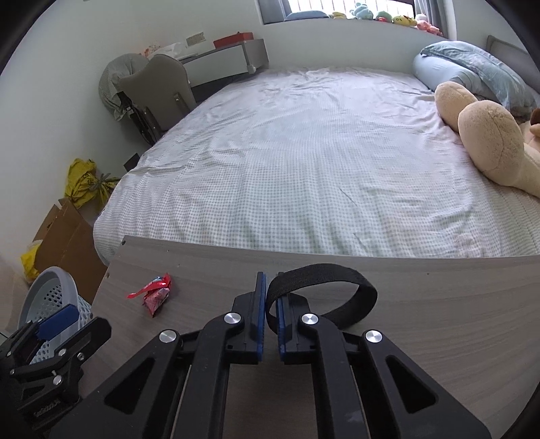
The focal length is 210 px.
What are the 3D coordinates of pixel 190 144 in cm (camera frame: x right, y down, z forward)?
(-24.4, -25.0, 56.8)

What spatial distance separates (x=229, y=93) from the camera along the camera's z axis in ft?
2.929

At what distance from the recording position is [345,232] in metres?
0.278

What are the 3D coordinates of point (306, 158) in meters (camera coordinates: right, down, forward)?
(0.072, -0.135, 0.393)

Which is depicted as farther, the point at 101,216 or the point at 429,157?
the point at 101,216

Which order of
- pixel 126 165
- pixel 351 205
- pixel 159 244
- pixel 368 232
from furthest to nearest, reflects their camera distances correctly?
pixel 126 165, pixel 351 205, pixel 368 232, pixel 159 244

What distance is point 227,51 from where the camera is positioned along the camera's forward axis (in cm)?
82.8

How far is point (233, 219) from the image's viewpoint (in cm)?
33.2

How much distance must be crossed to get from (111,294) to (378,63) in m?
1.717

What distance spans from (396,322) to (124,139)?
1.768 m

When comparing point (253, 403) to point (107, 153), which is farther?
point (107, 153)

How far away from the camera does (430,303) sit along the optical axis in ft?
0.363

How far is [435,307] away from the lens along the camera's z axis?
0.353 ft

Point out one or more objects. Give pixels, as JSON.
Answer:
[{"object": "wood tabletop", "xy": [438, 321]}]

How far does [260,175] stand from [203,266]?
0.257 m

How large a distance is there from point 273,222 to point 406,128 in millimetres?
462

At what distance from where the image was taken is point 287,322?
77 mm

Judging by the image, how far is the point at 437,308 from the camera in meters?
0.106
